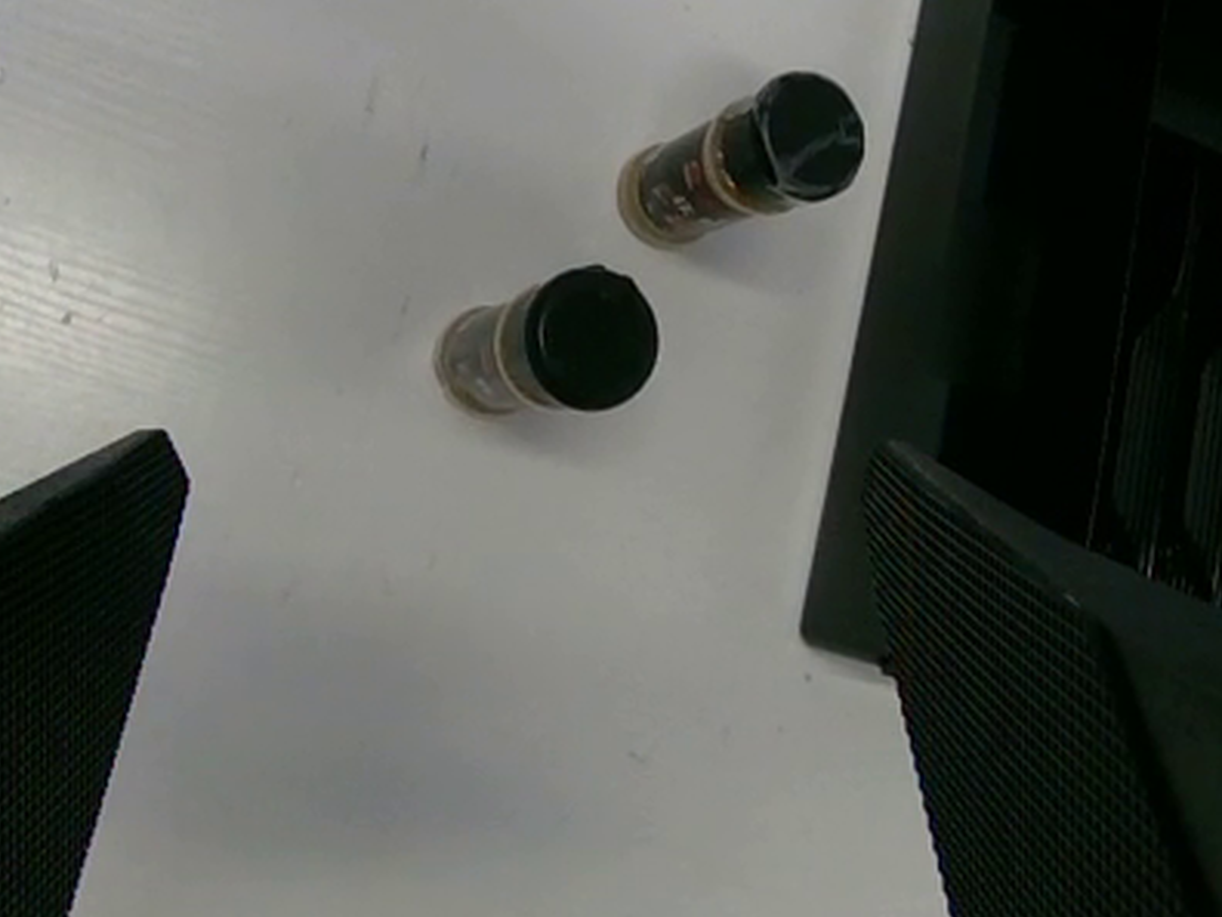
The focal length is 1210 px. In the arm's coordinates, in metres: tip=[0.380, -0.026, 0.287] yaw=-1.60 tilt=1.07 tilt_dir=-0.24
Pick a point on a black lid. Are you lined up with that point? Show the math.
Black lid: pixel (590, 322)
Going straight down, the gripper lands at: (257, 479)
Offset right in the picture ≈ 0.077 m
Offset up in the picture ≈ 0.044 m
Picture right, in the arm's axes = (cos(yaw), sin(yaw)) = (cos(-1.60), sin(-1.60)) = (-0.029, -1.000)
Picture up, in the arm's axes = (-sin(yaw), cos(yaw)) = (1.000, -0.029)
Move = offset right · picture right + offset up · picture up = 0.077 · (-0.029, -1.000) + 0.044 · (1.000, -0.029) = (0.042, -0.078) m
New position = tip + move = (0.380, -0.026) + (0.042, -0.078) = (0.422, -0.104) m
Distance to move = √(0.042² + (-0.078)²) = 0.089 m
Lined up (within 0.02 m)? 0.089 ≥ 0.02, so no
